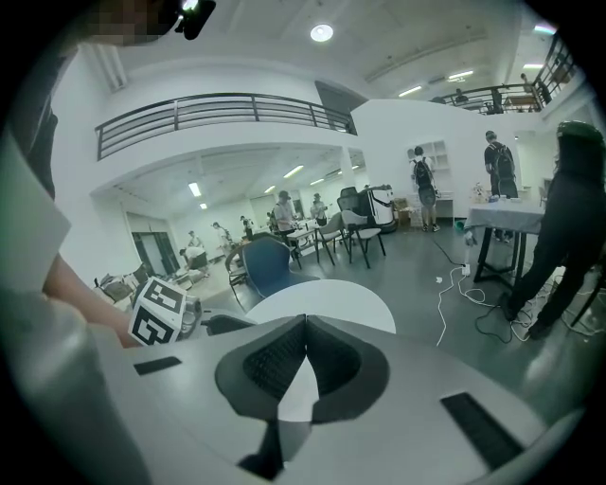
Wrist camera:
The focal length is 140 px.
Give me the depth of the spot at <179, 207>. Measure in metres.
Answer:
Around 4.18 m.
Determine whether the spot at <371, 235> is positioned farther from the camera than the spot at <409, 225>. True or false?
Answer:
False.
Which sits in front relative to the camera, the spot at <201, 232> or the spot at <267, 280>?
Answer:
The spot at <267, 280>.
Looking at this photo, what's the depth of the spot at <245, 258> (metres)?
Answer:
Around 1.19 m.
For this image, determine the depth of the spot at <272, 193>. Measure in metres.
Answer:
Around 5.83 m.
What is the true 3D distance from the spot at <201, 232> to the spot at <409, 225> (metres)?
Answer:
Around 6.96 m.
